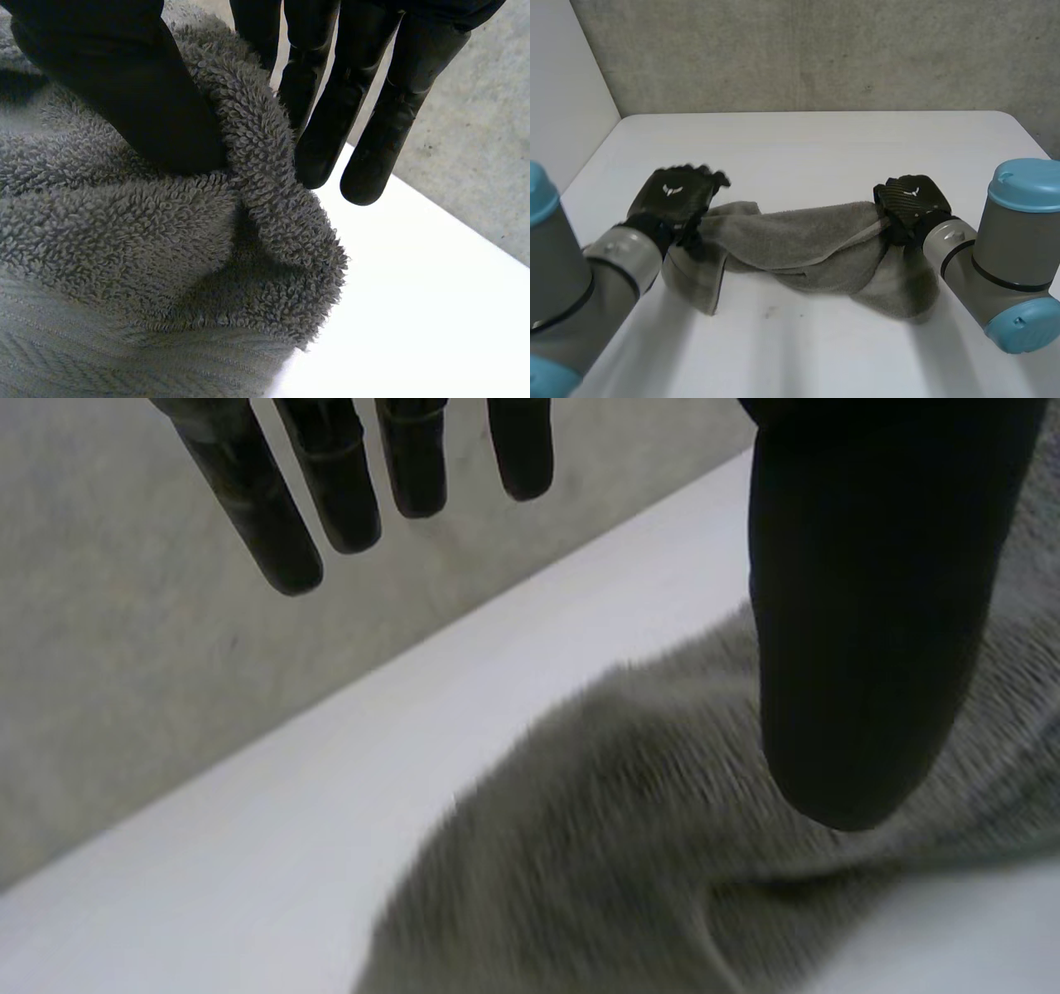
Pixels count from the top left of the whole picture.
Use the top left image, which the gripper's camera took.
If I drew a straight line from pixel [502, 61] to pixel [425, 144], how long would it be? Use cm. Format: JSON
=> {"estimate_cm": 16.6}
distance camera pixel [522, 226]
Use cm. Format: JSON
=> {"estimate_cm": 54.2}
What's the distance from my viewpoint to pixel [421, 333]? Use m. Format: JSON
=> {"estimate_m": 0.359}
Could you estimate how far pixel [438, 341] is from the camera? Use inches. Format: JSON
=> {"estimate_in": 14.0}
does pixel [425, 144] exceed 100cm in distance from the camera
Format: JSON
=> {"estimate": false}
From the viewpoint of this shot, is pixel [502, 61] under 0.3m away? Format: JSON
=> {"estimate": false}
